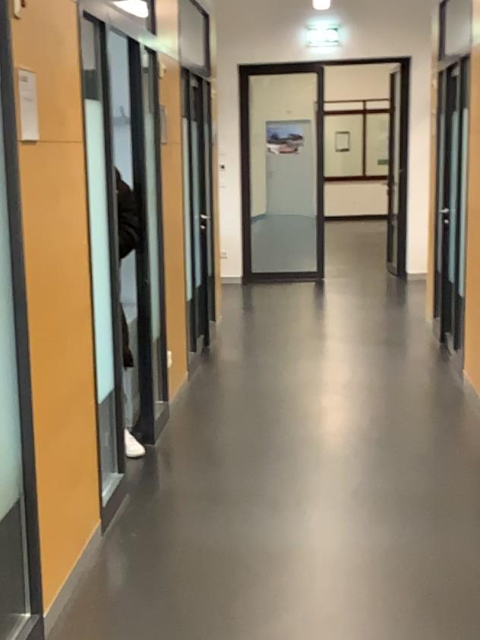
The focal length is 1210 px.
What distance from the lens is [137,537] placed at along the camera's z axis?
4.83 meters

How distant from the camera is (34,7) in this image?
377 cm

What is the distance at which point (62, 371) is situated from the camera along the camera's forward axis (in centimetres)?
395

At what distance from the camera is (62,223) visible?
393cm

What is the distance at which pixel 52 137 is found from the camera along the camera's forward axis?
3.87 m
